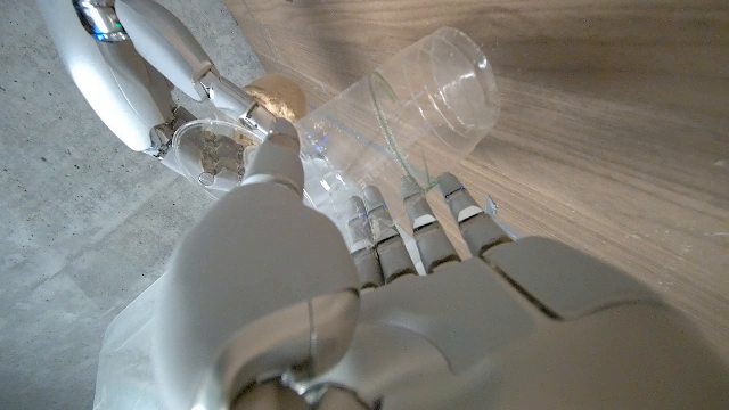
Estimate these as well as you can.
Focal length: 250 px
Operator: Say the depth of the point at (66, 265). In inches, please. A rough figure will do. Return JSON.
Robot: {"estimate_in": 31}
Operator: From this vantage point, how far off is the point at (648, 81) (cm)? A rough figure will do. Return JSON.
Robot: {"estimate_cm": 11}
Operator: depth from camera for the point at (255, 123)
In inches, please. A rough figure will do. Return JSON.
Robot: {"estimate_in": 8}
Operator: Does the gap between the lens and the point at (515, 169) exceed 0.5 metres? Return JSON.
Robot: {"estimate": false}
